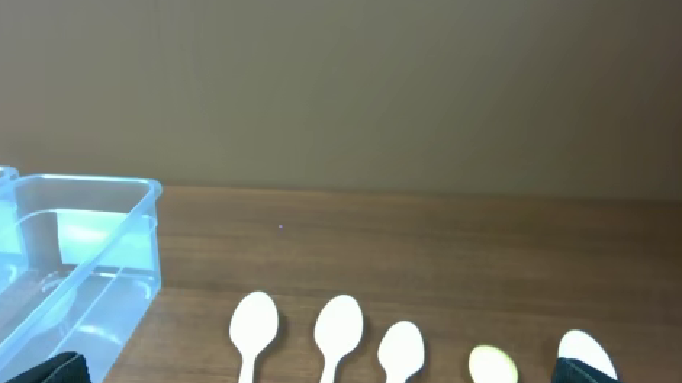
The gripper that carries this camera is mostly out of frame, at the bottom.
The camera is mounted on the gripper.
(1) tcp to the container located at (64, 222) along the approach axis, how far
Solution: Around 30.6 cm
(2) Do we move right or left to line up with the container located at (64, 222)?
Solution: Left
